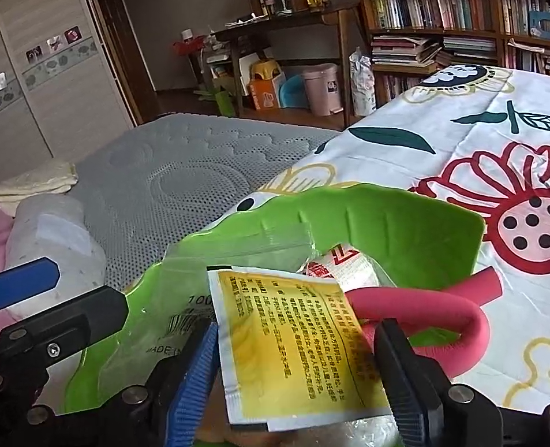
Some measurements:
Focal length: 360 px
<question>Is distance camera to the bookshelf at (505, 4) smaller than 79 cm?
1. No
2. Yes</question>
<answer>1</answer>
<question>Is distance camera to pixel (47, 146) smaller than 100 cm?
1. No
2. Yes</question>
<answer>1</answer>
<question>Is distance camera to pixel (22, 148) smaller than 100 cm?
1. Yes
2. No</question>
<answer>2</answer>
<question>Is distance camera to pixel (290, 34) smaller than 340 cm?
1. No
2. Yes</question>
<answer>2</answer>
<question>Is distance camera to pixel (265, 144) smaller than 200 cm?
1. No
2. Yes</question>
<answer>2</answer>
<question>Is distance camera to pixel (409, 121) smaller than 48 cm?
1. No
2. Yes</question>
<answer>2</answer>
